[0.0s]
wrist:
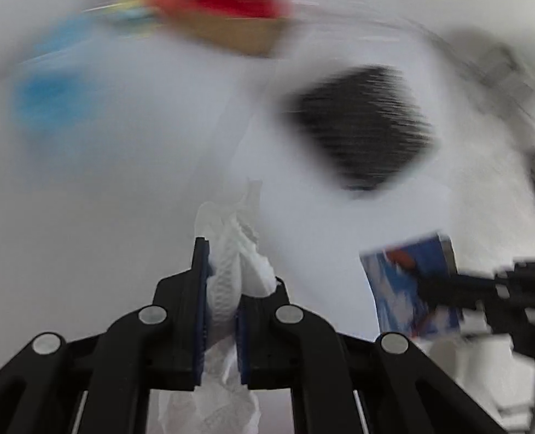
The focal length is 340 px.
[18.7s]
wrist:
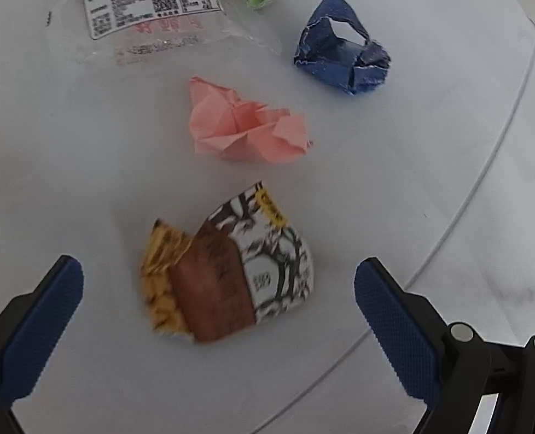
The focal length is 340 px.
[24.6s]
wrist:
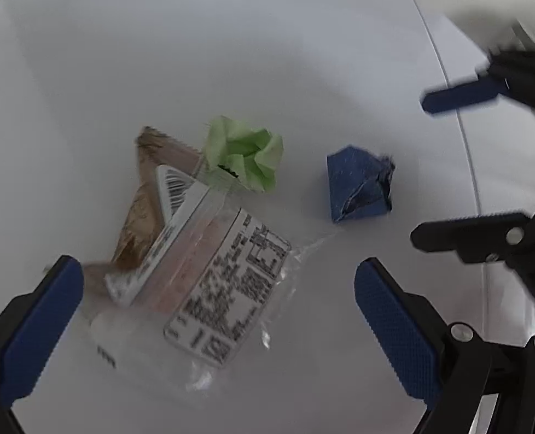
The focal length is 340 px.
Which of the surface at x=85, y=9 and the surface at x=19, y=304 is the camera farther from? The surface at x=85, y=9
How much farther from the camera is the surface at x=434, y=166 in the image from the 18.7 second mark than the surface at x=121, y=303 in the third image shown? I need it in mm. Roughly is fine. 57 mm
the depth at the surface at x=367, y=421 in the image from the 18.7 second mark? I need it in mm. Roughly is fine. 137 mm
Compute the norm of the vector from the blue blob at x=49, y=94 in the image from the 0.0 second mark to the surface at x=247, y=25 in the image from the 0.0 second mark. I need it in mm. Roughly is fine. 175 mm
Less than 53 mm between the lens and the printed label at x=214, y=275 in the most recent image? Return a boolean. False
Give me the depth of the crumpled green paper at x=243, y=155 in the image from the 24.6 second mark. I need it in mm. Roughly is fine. 158 mm
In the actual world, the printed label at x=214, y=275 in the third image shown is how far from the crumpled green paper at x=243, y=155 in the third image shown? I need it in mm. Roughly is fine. 63 mm
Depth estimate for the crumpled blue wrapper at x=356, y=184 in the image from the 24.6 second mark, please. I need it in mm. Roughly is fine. 156 mm
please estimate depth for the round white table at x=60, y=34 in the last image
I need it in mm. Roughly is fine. 196 mm
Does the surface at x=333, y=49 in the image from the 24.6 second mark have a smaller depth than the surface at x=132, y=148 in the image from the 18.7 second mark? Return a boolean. False
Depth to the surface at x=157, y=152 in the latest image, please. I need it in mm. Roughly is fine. 144 mm
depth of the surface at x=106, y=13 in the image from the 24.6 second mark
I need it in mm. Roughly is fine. 212 mm
